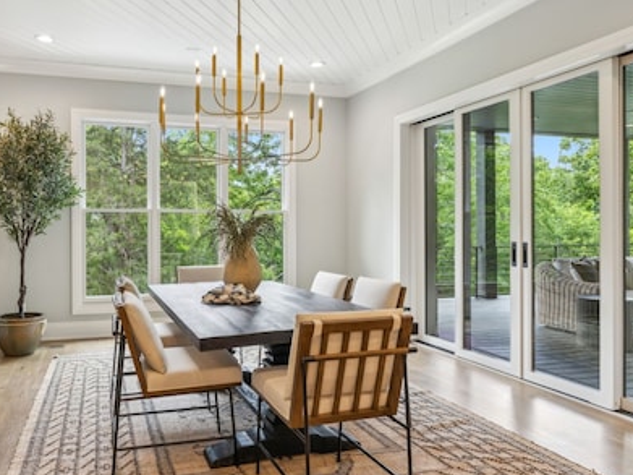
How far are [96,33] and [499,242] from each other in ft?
12.4

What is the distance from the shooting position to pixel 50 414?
322 cm

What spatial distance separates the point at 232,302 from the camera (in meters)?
3.10

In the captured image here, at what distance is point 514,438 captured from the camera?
313 centimetres

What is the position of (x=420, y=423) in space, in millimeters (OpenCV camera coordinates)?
(590, 1091, 3306)

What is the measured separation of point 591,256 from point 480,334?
4.31ft

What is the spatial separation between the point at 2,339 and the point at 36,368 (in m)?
0.58

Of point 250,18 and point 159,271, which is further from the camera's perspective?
point 159,271

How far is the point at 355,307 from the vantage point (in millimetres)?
3108

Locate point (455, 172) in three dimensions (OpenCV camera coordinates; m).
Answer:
(1.21, -0.58, 5.00)

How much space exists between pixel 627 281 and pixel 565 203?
0.64 meters

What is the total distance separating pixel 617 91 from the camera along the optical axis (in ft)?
11.9

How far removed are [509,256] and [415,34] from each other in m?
2.04

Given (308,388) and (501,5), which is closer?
(308,388)

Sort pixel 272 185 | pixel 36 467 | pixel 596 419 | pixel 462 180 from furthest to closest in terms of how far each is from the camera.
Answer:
pixel 272 185 → pixel 462 180 → pixel 596 419 → pixel 36 467

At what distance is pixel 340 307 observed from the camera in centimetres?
308

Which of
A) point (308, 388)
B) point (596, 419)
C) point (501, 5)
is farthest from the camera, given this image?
point (501, 5)

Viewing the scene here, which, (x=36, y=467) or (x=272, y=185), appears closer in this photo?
(x=36, y=467)

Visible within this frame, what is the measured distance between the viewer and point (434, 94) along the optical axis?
5078mm

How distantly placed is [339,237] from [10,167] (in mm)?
3741

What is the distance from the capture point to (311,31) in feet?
15.3

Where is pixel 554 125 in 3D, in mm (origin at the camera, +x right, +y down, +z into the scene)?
(1649, -791, 4071)

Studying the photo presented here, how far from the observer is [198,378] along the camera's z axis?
8.33 feet
